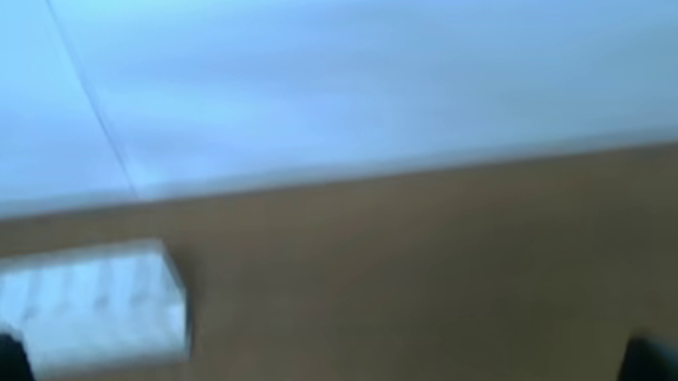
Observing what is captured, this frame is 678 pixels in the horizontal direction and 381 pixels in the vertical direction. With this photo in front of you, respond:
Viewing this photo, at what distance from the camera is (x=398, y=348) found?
1.707 feet

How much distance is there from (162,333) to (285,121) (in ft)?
0.726

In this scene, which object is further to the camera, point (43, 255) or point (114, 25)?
point (43, 255)

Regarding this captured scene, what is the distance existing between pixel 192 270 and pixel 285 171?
0.140m

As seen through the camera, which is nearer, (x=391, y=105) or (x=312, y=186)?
(x=391, y=105)

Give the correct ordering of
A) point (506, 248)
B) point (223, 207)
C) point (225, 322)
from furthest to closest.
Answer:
point (223, 207)
point (506, 248)
point (225, 322)

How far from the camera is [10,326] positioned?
1.528 feet

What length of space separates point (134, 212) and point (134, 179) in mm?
35

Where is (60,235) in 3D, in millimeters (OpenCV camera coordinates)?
(-285, 46, 612)

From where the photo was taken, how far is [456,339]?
0.522m

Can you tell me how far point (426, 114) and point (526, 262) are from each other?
0.169 metres

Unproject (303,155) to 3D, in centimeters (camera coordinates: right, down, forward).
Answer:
(-3.7, -3.6, 61.9)

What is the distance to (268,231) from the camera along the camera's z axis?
0.605 metres

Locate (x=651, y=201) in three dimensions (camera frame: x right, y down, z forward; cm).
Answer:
(30.9, 1.1, 60.5)

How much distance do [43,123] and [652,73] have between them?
56.7 cm

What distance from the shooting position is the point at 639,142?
2.137ft

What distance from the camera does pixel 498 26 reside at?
0.512 m

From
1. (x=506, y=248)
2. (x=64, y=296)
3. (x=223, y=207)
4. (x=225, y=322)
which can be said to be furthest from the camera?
(x=223, y=207)

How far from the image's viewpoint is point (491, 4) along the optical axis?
19.39 inches

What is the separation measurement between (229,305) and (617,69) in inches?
16.44

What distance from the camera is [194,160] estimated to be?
0.607m

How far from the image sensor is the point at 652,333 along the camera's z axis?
1.697 ft

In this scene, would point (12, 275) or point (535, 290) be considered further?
point (535, 290)
